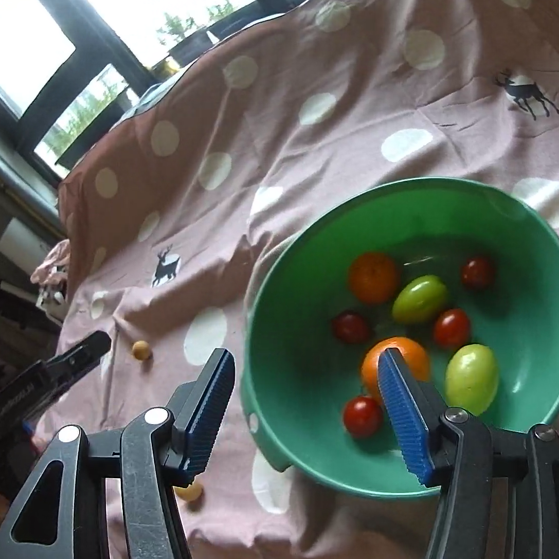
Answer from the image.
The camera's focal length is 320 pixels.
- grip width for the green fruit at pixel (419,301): 4.4 centimetres
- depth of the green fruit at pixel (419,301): 21.7 centimetres
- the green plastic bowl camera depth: 22.7 centimetres
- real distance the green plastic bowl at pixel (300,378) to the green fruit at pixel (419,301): 10.4 centimetres
